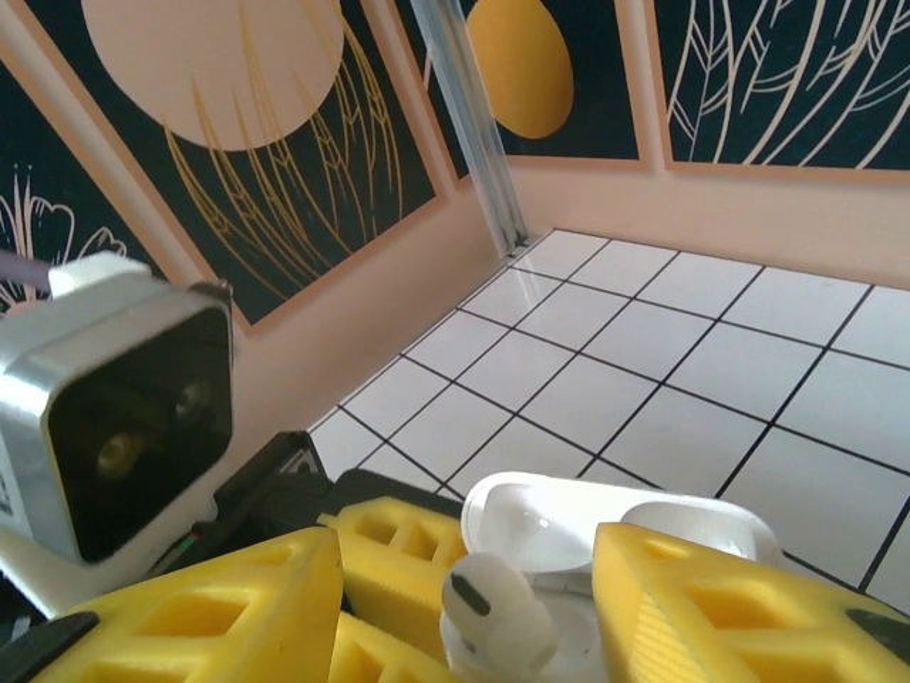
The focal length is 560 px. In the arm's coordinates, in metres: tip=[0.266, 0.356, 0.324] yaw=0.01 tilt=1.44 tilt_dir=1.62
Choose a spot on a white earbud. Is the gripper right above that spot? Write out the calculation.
White earbud: at (504, 625)
Going straight down, the gripper lands at: (485, 586)
Offset right in the image ≈ 0.002 m
Offset up in the image ≈ -0.005 m
Image right, in the arm's axes = (cos(yaw), sin(yaw)) = (cos(0.01), sin(0.01)) = (1.000, 0.010)
Image up, in the arm's axes = (-sin(yaw), cos(yaw)) = (-0.010, 1.000)
Move = offset right × image right + offset up × image up = 0.002 × (1.000, 0.010) + (-0.005) × (-0.010, 1.000) = (0.002, -0.005) m
Target = tip + move = (0.266, 0.356) + (0.002, -0.005) = (0.268, 0.351) m
Distance to move = √(0.002² + (-0.005)²) = 0.005 m
Lined up (within 0.02 m)? 0.005 < 0.02, so yes
